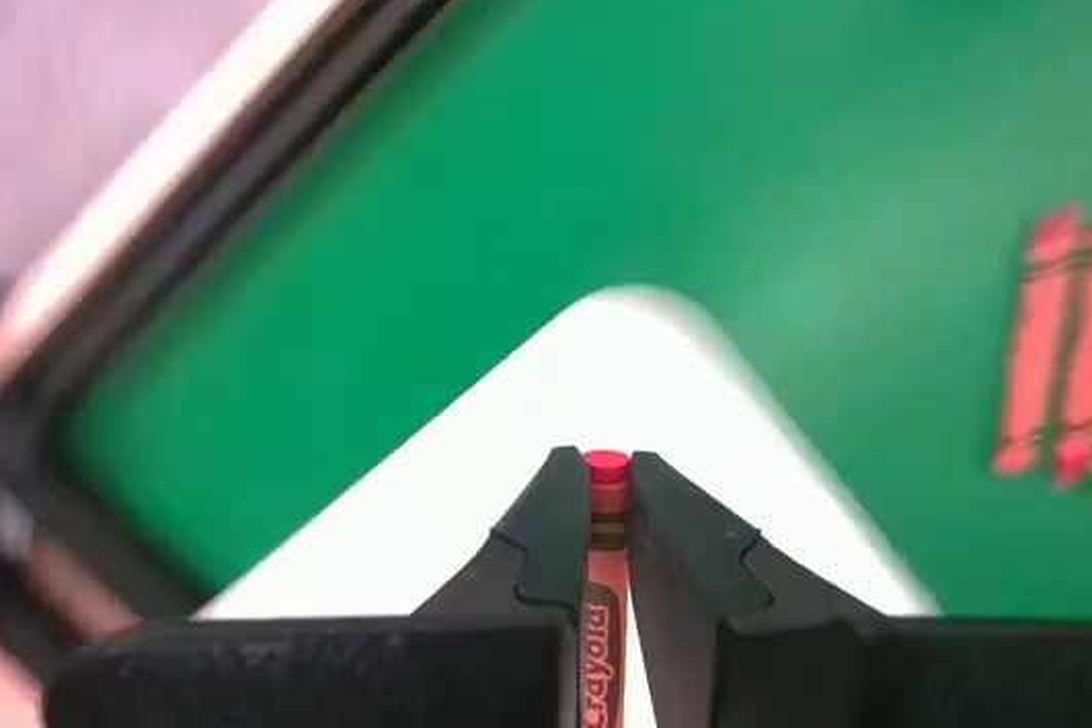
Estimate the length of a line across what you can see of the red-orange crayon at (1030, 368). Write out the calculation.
True size ≈ 9.2 cm
Endpoints: (1012, 474), (1057, 213)
Size in the image = √((1057 − 1012)² + (474 − 213)²) = 265 px
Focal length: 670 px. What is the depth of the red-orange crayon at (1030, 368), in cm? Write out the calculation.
Depth = focal length × true size / size in the image = 670 × 9.2 / 265 = 23.3 cm
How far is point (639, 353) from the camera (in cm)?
24.0
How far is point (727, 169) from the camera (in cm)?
22.6
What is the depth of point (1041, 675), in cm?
3.5
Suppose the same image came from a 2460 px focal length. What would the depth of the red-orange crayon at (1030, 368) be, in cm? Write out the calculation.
Depth = focal length × true size / size in the image = 2460 × 9.2 / 265 = 85.4 cm
